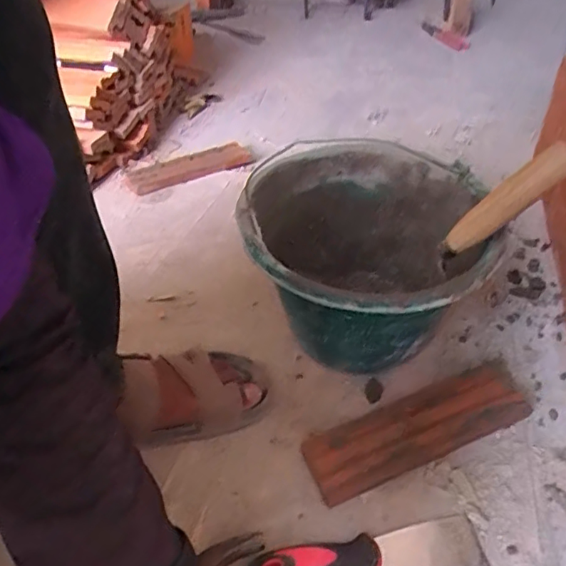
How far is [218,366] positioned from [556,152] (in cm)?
37.4

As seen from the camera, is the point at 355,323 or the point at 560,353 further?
the point at 560,353

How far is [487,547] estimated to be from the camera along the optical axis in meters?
0.464

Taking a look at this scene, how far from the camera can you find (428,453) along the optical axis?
52.0 centimetres

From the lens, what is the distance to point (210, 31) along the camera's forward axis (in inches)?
57.19

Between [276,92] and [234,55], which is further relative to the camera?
[234,55]

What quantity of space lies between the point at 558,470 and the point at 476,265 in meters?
0.235

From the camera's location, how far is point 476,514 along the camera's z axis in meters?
0.484

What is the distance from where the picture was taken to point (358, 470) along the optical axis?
0.512 metres

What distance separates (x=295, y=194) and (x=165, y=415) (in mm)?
291

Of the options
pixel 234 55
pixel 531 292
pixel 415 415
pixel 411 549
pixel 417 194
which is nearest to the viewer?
pixel 411 549

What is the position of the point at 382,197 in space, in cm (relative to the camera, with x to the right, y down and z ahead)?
(12.0, -10.3, 65.0)

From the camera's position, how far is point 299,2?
5.090ft

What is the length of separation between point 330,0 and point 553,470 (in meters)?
1.514

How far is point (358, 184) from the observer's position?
663 mm

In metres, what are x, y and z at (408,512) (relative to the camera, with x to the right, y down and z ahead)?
(0.113, 0.207, 0.485)

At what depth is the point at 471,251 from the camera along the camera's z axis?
18.86 inches

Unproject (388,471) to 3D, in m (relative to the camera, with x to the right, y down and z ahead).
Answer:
(0.100, 0.179, 0.511)

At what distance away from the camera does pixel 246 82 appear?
1252mm

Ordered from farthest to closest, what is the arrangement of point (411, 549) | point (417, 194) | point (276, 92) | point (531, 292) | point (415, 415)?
point (276, 92)
point (531, 292)
point (417, 194)
point (415, 415)
point (411, 549)

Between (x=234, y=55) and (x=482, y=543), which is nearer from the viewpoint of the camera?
(x=482, y=543)

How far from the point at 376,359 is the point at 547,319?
0.275 meters

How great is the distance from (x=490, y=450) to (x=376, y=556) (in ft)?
0.536
